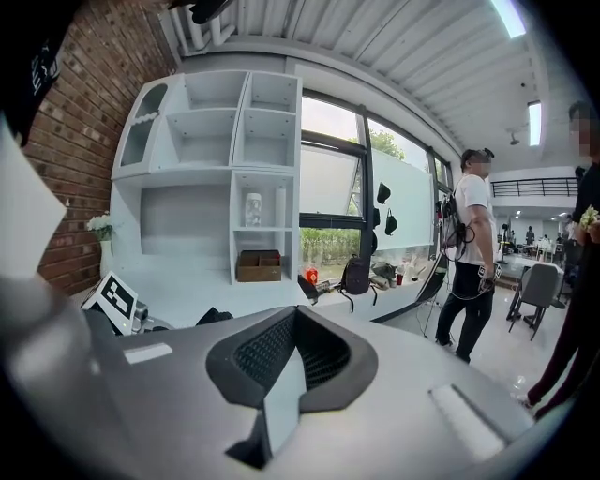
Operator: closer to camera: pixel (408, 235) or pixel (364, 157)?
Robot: Pixel (364, 157)
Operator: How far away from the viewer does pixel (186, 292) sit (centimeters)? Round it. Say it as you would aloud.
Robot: Forty-seven centimetres
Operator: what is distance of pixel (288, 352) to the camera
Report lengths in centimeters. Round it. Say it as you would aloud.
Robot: Nine centimetres
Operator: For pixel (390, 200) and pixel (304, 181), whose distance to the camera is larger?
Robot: Pixel (390, 200)
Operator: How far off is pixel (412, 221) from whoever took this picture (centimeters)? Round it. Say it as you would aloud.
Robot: One hundred seventy-four centimetres
